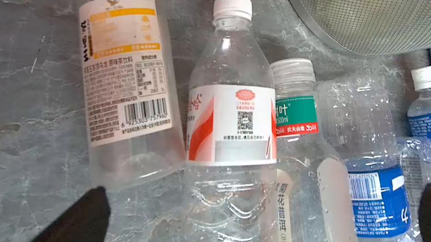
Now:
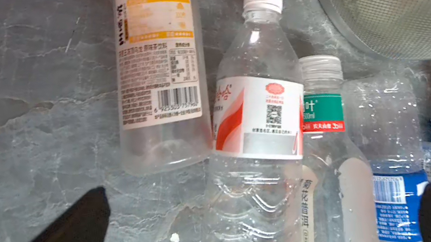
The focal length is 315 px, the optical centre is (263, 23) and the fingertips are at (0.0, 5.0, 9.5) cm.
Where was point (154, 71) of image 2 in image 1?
[120, 86]
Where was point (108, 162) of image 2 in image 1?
[80, 180]
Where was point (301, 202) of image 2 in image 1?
[277, 206]
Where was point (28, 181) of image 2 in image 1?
out of view
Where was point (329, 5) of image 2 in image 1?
[301, 9]
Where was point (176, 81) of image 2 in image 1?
[144, 94]
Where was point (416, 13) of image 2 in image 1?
[384, 11]
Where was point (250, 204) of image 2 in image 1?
[224, 212]
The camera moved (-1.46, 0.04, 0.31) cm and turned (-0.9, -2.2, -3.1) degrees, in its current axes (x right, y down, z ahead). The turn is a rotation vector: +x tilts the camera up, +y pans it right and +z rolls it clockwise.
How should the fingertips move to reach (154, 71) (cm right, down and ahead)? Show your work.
Match in image 1: (120, 86)
Lens distortion: small
Corrected for the turn = (120, 86) rotated by (0.9, 2.2, 3.1) degrees = (132, 73)
Parallax in x = 132 - 154 = -22 px
Pixels from centre = 132 - 263 = -131 px
Depth = (focal length * move right - pixels from centre * move ahead) / parallax = (315 * (-1.46) - (-131) * 0.31) / (-22) = (-459.9 - (-40.61)) / (-22) = -419.29 / (-22) = 19.1 cm
Right of the camera ≈ -6.6 cm
Down from the camera ≈ 2.7 cm
From the fingertips = (right, down, depth) - fingertips = (-6.6, 2.7, 19.1) - (0.0, 5.0, 9.5) = (-6.6, -2.3, 9.6) cm
Would closing now pinch that exact spot? no
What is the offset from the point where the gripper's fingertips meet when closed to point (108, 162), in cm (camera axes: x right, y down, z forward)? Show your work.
Match in image 1: (80, 180)
Lens distortion: small
Corrected for the turn = (80, 180) rotated by (0.9, 2.2, 3.1) degrees = (89, 161)
Parallax in x = 89 - 108 = -19 px
Pixels from centre = 89 - 263 = -174 px
Depth = (focal length * move right - pixels from centre * move ahead) / parallax = (315 * (-1.46) - (-174) * 0.31) / (-19) = (-459.9 - (-53.94)) / (-19) = -405.96 / (-19) = 21.4 cm
Right of the camera ≈ -10.5 cm
Down from the camera ≈ 8.8 cm
From the fingertips = (right, down, depth) - fingertips = (-10.5, 8.8, 21.4) - (0.0, 5.0, 9.5) = (-10.5, 3.8, 11.9) cm
Would closing now pinch that exact spot? no
